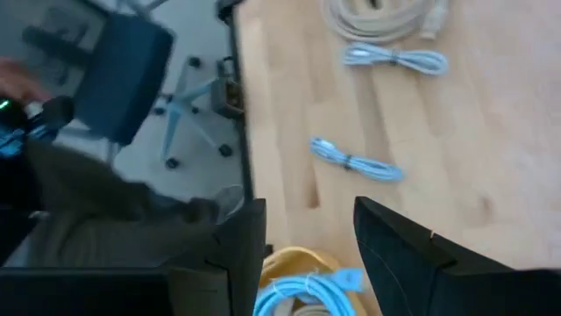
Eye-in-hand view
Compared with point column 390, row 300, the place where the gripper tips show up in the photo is higher.
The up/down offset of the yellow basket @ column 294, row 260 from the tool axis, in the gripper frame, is 14.1 centimeters down.
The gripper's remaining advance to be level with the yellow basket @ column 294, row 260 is 13.8 centimeters.
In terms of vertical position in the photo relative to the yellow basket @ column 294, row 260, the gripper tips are further up.
